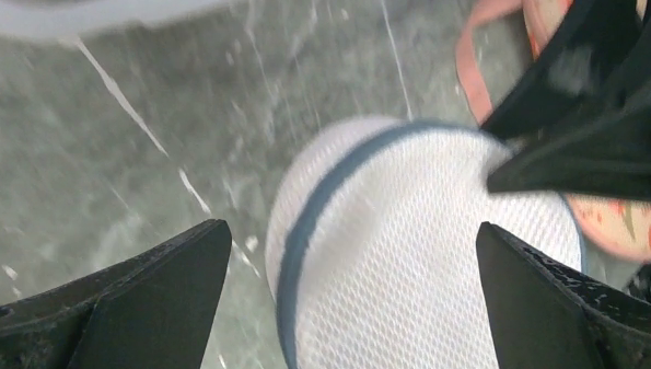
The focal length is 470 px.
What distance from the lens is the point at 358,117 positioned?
1.128ft

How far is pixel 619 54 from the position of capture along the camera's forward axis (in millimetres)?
202

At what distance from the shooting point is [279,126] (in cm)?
32.4

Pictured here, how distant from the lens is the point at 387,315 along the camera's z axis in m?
0.207

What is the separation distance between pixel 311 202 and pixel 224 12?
0.583 ft

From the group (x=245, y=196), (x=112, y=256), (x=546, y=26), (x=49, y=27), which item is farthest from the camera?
(x=546, y=26)

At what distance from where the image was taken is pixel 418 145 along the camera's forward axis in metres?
0.215

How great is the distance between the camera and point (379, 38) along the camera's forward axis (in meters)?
0.354

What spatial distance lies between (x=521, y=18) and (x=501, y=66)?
2.09 inches

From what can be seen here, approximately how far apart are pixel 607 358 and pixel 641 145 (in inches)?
6.31

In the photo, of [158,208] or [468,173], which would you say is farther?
[158,208]

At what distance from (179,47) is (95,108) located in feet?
0.205

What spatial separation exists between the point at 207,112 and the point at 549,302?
0.261 m

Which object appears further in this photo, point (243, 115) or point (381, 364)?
point (243, 115)

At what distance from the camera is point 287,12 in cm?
33.1

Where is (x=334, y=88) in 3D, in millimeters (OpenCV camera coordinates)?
(7, -69, 339)

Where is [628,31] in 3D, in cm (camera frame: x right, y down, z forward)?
(13.4, -6.8, 19.4)

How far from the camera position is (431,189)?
22.0cm

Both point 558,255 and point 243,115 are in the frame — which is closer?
point 558,255

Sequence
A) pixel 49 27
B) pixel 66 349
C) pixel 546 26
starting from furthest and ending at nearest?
pixel 546 26 > pixel 49 27 > pixel 66 349

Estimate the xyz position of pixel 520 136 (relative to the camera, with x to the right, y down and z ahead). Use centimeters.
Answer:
(10.4, -2.6, 24.4)

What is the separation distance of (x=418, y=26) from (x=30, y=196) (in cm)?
28.5

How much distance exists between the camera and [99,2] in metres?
0.193
